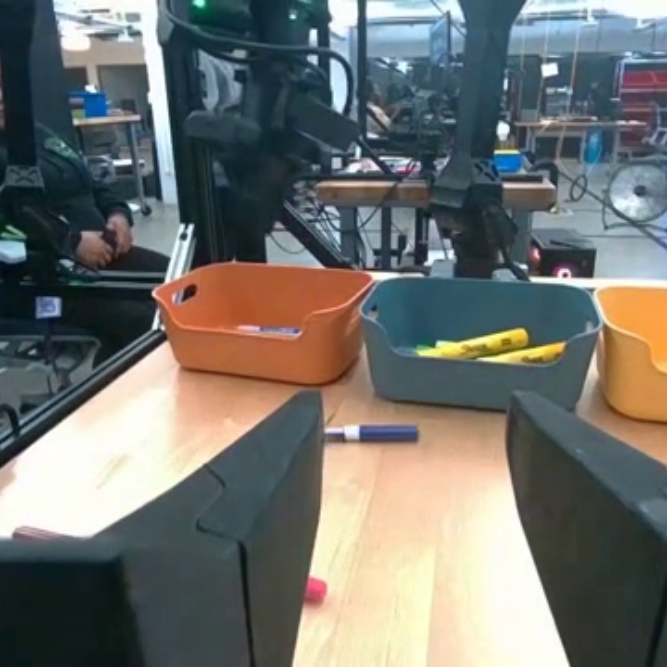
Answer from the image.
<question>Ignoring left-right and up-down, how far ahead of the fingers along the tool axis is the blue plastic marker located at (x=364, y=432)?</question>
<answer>33.0 centimeters</answer>
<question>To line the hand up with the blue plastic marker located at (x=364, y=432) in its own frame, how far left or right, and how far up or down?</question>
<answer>0.9 centimeters to the left, 18.7 centimeters down</answer>
